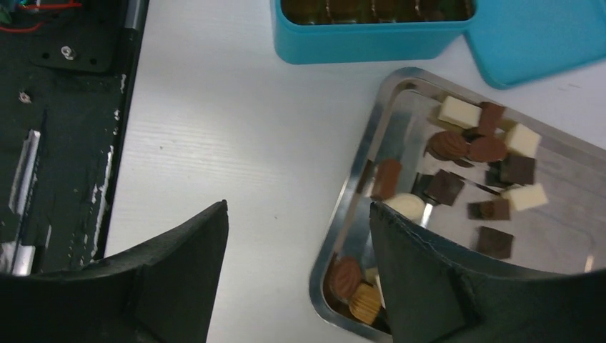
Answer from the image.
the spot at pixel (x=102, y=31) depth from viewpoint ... 28 cm.
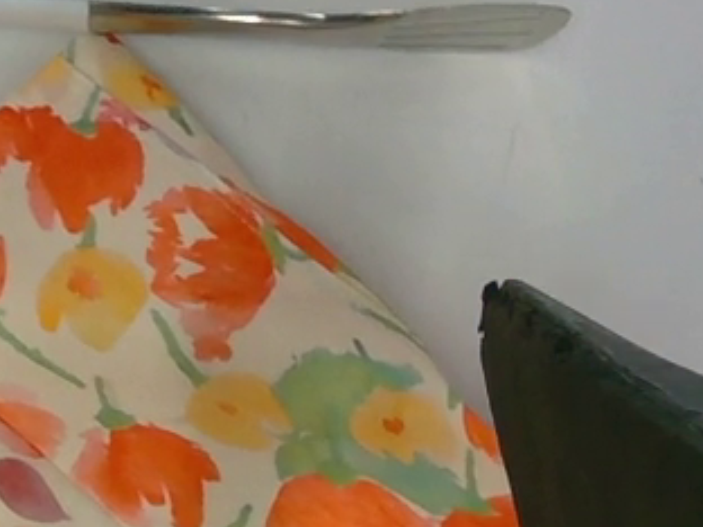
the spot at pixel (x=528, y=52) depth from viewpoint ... 33 cm.
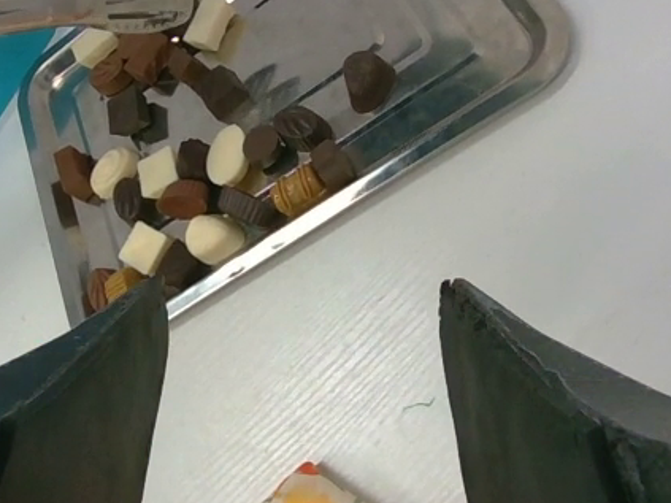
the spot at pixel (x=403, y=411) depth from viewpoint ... 35 cm.
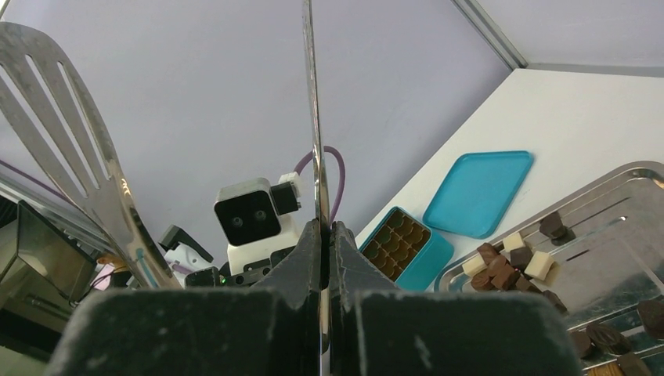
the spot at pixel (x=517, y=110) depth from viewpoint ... 71 cm.
